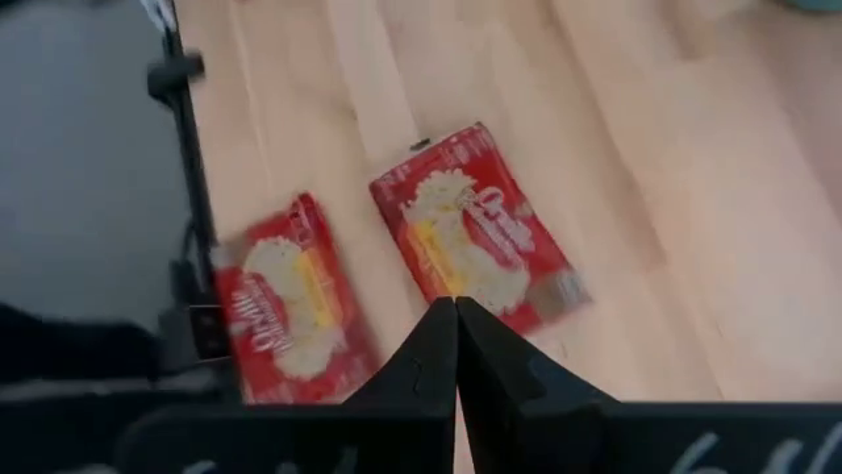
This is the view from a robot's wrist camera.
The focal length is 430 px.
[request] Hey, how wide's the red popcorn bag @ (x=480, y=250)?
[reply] roughly 9.9cm
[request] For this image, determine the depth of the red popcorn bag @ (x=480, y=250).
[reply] Somewhere near 31.3cm.
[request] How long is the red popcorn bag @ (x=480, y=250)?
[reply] Estimated 15.7cm.
